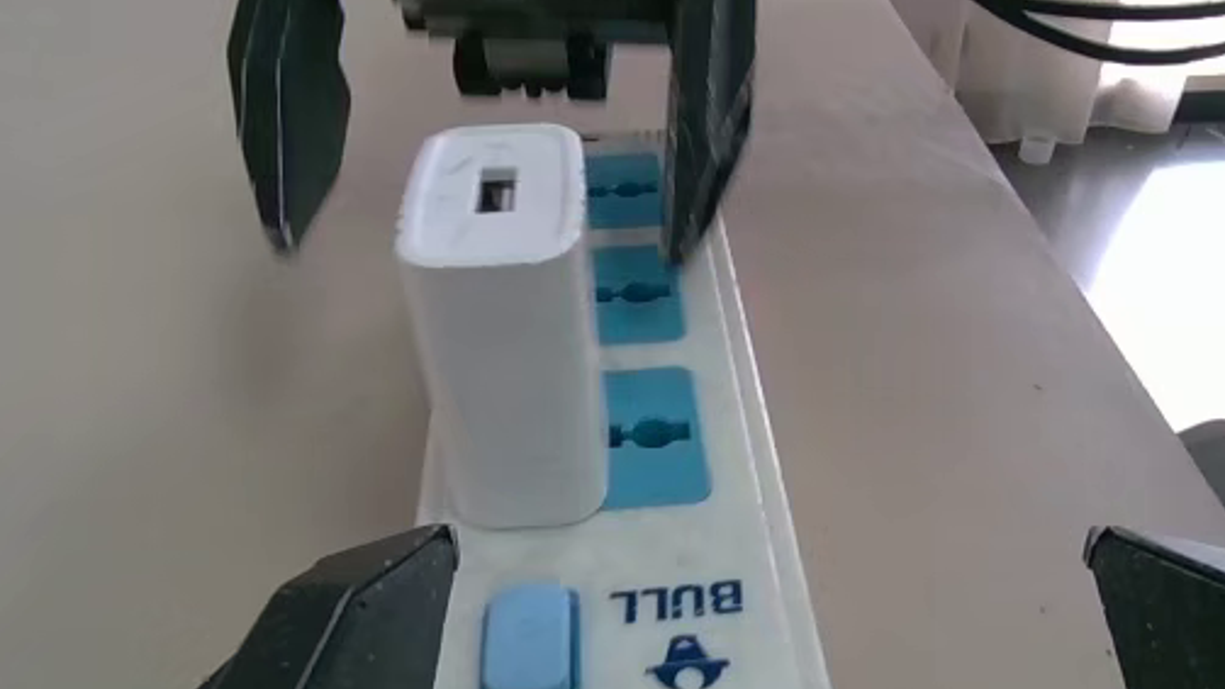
Input: The white charger at pixel (502, 317) length (inches)? Answer in a sentence.
Output: In real life, the white charger at pixel (502, 317) is about 2.3in long.
Input: teleop here, will the white charger at pixel (502, 317) fit between the pads at 1.6in open? Write 1 for yes and 0 for no.
Output: 1
Input: Quick one: depth of the white charger at pixel (502, 317) (inches)? Answer in a sentence.
Output: The image puts the white charger at pixel (502, 317) at a depth of 4.7in.
Input: From this vantage point, how far off is the power strip at pixel (629, 631) (inches)? Answer in a sentence.
Output: Relative to the camera, the power strip at pixel (629, 631) sits at a depth of 5.2in.
